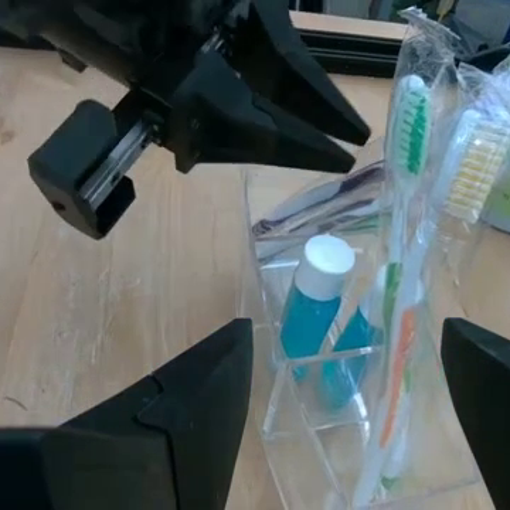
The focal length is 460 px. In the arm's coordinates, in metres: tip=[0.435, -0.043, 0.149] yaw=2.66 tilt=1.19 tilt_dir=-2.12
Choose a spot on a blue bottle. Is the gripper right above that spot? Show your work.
Blue bottle: at (315, 306)
Spot straight below the gripper: below the picture
Gap right in the picture ~ 0.003 m
Gap up in the picture ~ 0.060 m
Picture right, in the arm's axes = (cos(yaw), sin(yaw)) = (cos(2.66), sin(2.66)) = (-0.886, 0.463)
Picture up, in the arm's axes = (-sin(yaw), cos(yaw)) = (-0.463, -0.886)
Move = gap right * picture right + gap up * picture up = 0.003 * (-0.886, 0.463) + 0.060 * (-0.463, -0.886) = (-0.030, -0.052) m
Target = tip + move = (0.435, -0.043) + (-0.030, -0.052) = (0.405, -0.095) m
Length of the move = sqrt((-0.030)**2 + (-0.052)**2) = 0.060 m
Lined up (within 0.02 m)? 0.060 >= 0.02, so no
